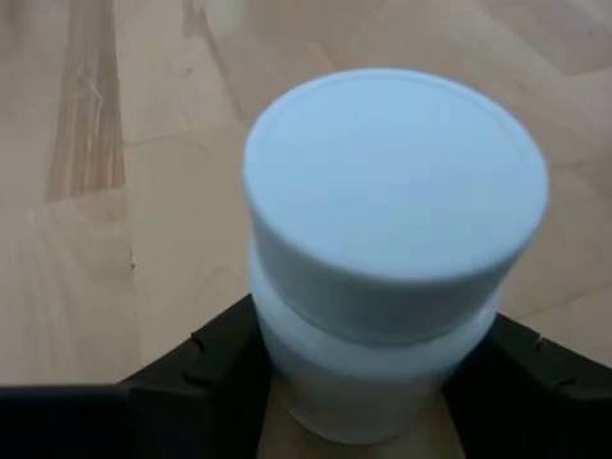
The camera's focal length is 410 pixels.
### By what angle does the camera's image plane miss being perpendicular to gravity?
Around 35 deg.

